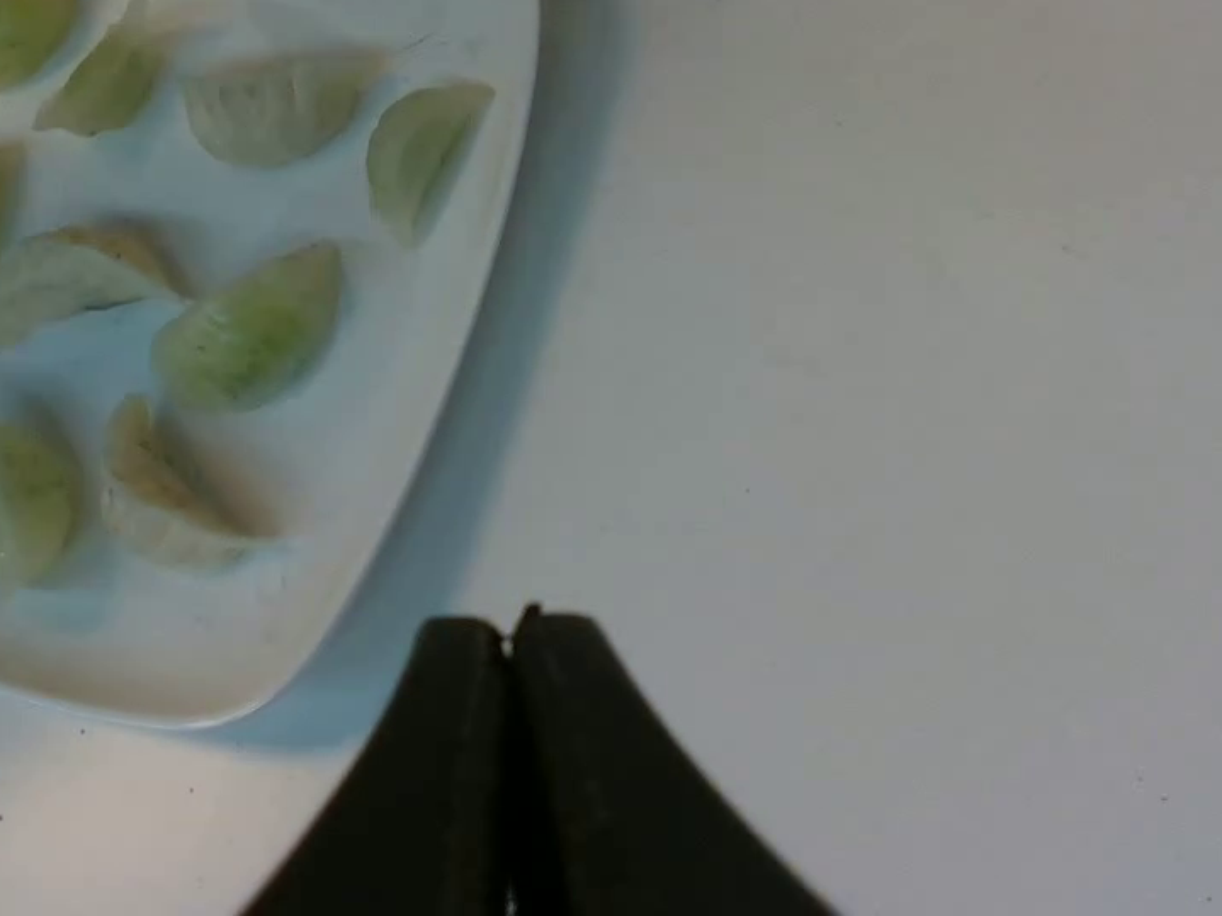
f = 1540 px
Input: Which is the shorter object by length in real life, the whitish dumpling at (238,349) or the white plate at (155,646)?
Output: the whitish dumpling
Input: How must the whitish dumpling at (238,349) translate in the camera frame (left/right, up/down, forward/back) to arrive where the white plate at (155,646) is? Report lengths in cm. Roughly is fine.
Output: left by 2 cm, down by 8 cm and back by 1 cm
